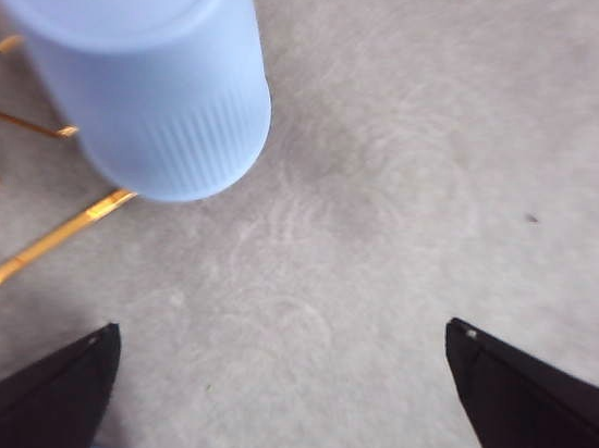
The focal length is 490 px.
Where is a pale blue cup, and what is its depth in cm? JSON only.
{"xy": [149, 60], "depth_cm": 11.4}
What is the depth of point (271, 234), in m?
0.259
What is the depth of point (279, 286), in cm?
25.9
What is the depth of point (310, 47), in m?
0.262
